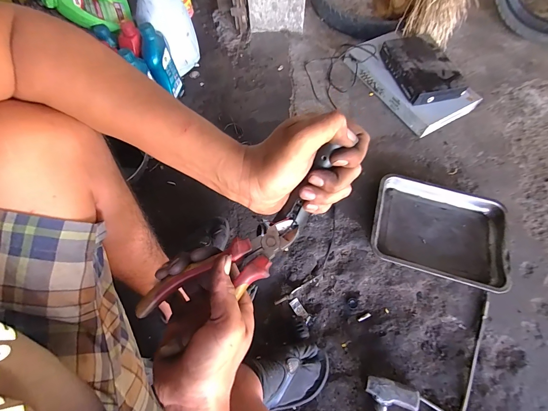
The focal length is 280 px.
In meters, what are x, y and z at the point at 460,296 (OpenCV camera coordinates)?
(0.475, 0.231, 0.715)

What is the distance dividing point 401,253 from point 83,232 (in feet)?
2.390

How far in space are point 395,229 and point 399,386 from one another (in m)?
0.383

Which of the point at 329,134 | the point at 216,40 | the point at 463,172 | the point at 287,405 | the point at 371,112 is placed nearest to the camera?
the point at 329,134

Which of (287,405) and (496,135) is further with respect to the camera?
(496,135)

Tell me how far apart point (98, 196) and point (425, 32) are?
3.908 feet

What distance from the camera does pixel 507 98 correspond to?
1.011 m

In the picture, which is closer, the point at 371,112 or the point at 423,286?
the point at 423,286

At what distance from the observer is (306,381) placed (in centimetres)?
61.2

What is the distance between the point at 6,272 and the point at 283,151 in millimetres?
285

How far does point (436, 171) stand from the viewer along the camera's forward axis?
0.889 metres

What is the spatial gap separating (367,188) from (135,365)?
0.724 metres

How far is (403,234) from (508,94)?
2.381 feet

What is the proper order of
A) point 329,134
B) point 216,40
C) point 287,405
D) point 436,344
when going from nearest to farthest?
point 329,134
point 287,405
point 436,344
point 216,40

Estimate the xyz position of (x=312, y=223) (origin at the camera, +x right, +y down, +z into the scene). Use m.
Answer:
(0.109, 0.052, 0.793)

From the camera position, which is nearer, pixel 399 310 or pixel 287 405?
pixel 287 405

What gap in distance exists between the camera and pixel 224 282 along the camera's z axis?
25.7cm

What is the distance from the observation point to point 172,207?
0.854 m

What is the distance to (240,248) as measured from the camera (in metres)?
0.285

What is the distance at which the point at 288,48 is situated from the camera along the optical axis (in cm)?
108.7

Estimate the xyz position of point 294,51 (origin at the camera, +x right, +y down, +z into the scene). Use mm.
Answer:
(78, -602, 1096)

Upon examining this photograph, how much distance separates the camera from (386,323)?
696 mm

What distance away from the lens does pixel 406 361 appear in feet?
2.147
